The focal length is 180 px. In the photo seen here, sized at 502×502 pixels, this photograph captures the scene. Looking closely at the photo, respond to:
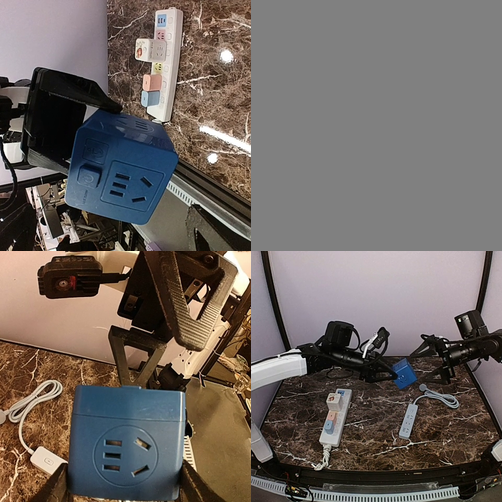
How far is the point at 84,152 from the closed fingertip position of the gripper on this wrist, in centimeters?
4.0

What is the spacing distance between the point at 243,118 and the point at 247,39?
0.158m

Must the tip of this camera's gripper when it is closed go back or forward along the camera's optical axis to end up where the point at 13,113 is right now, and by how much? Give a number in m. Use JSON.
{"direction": "forward", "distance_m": 0.061}

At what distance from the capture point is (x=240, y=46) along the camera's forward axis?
28.1cm

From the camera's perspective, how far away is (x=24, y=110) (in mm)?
174

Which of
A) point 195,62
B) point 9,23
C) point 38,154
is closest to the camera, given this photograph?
point 38,154

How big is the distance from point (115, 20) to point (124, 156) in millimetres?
693

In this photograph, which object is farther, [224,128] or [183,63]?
[183,63]

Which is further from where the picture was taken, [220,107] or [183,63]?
[183,63]

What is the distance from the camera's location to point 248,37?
10.20 inches

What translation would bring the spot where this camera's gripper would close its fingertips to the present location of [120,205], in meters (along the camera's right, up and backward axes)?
(0.004, 0.001, -0.013)

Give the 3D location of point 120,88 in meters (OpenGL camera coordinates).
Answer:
(-0.017, 0.148, -0.701)

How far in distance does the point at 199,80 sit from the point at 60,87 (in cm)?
34.0

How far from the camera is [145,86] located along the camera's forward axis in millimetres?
451

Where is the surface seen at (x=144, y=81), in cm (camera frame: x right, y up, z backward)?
(5.0, 11.3, -45.2)

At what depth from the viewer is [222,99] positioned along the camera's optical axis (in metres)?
0.346

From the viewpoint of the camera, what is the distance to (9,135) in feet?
0.890

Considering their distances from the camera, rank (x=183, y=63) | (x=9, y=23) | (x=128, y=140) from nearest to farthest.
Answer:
(x=128, y=140) < (x=183, y=63) < (x=9, y=23)

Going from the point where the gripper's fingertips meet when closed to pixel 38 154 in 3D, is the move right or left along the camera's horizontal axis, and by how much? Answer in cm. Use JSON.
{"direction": "left", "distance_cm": 7.8}

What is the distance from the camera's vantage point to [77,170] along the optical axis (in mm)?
100

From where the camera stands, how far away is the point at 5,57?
57.4cm

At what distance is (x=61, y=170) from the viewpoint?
0.505 feet

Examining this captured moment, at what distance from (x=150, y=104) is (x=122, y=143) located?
0.388 metres

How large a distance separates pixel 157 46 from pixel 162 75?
0.079 metres

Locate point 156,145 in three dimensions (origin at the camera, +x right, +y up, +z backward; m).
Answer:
(0.017, -0.011, -0.097)

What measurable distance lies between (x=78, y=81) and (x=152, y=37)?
0.396 meters

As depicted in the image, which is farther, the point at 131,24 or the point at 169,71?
the point at 131,24
